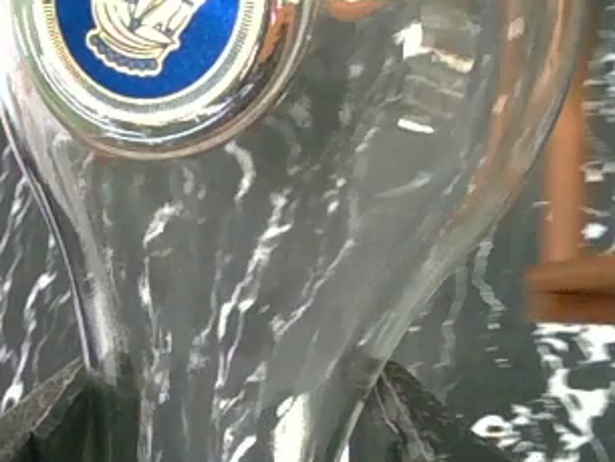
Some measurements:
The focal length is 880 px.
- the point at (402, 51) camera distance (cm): 10.4
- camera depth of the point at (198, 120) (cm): 10.4
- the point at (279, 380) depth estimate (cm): 11.5
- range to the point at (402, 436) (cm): 10.3
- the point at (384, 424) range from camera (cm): 11.1
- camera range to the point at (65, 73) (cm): 10.3
